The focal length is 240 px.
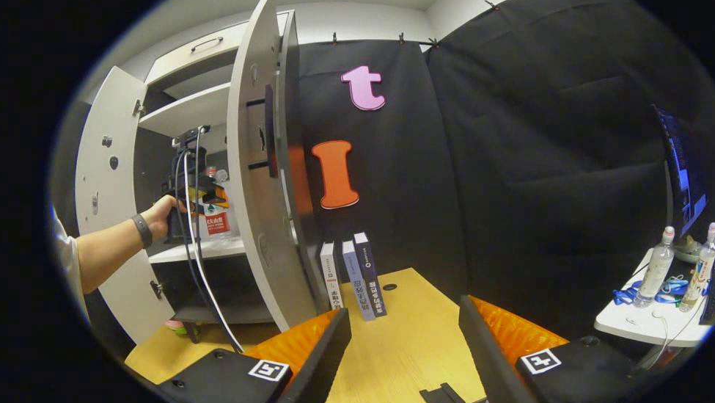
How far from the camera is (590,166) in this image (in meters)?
0.465

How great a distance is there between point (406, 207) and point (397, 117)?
0.461 metres

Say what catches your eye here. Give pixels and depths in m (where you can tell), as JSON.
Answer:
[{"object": "wooden table", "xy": [396, 362], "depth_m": 0.433}, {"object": "side table", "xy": [659, 327]}, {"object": "monitor", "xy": [680, 171]}, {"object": "cable", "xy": [207, 289]}]

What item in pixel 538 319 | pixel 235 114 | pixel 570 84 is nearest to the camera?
pixel 235 114

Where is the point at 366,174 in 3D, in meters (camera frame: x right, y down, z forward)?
(0.035, -0.129, 0.978)

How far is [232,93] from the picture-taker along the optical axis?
250 mm

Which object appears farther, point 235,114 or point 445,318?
point 445,318

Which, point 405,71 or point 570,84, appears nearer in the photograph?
point 570,84

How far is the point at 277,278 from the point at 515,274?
0.931 meters

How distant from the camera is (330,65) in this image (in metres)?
0.946

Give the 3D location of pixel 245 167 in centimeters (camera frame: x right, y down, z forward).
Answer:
(-14.3, -4.8, 27.2)

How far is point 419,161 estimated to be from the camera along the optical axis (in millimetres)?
1003

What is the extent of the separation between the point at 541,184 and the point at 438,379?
30.53 inches

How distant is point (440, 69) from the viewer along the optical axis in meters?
1.005

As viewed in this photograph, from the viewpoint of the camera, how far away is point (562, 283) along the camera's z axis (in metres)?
0.576

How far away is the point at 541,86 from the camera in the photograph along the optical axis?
557 mm

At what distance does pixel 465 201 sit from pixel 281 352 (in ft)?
3.441

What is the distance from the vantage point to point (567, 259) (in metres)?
0.565
